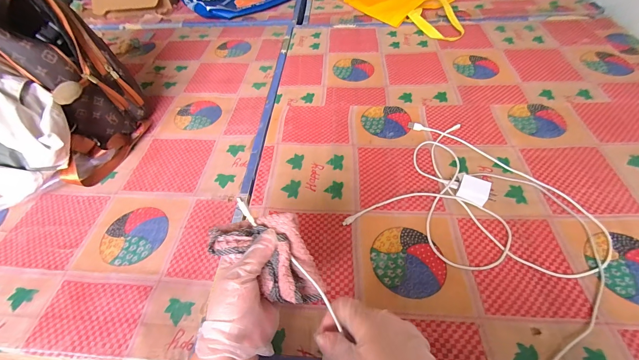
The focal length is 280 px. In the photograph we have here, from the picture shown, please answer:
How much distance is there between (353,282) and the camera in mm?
409

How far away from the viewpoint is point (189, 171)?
564 millimetres

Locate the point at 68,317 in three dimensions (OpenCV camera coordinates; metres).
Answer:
(-0.360, 0.197, 0.400)

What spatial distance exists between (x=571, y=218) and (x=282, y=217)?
470 mm

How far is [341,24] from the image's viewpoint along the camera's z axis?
0.90 m

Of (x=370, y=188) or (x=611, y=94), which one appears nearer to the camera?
(x=370, y=188)

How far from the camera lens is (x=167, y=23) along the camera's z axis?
0.99 m

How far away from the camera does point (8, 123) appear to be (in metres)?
0.44

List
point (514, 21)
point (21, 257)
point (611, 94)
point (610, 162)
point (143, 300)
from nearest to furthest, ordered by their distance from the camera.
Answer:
point (143, 300)
point (21, 257)
point (610, 162)
point (611, 94)
point (514, 21)

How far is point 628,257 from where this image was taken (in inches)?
16.29

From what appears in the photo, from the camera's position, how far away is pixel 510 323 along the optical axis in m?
0.36

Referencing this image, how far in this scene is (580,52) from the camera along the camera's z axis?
73.0 cm

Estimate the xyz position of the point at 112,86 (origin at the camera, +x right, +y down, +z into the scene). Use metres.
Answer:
(-0.424, -0.192, 0.572)

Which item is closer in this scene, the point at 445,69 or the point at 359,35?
the point at 445,69

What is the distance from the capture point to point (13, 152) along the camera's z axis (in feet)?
1.50

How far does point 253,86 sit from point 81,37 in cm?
34.4

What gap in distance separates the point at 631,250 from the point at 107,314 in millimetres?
779

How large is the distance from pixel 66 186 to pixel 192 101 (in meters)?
0.32

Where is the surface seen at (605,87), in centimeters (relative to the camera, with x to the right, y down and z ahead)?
(66.4, -21.3, 64.8)

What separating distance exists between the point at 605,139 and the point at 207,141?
81.5 cm

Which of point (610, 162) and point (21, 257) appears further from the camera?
point (610, 162)

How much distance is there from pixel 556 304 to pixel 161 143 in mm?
749

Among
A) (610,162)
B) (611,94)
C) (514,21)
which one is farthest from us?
(514,21)
